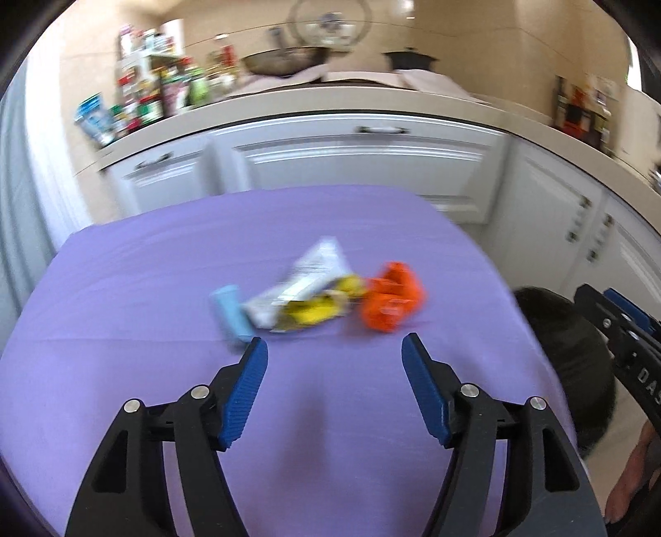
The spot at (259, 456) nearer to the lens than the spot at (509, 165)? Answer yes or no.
yes
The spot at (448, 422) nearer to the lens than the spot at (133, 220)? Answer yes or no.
yes
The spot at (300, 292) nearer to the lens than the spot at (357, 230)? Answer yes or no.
yes
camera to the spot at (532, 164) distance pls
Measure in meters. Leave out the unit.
0.476
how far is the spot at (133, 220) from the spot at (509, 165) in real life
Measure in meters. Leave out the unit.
0.955
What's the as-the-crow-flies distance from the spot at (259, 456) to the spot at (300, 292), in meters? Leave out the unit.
0.123
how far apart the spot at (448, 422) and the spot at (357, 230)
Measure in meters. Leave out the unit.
0.256
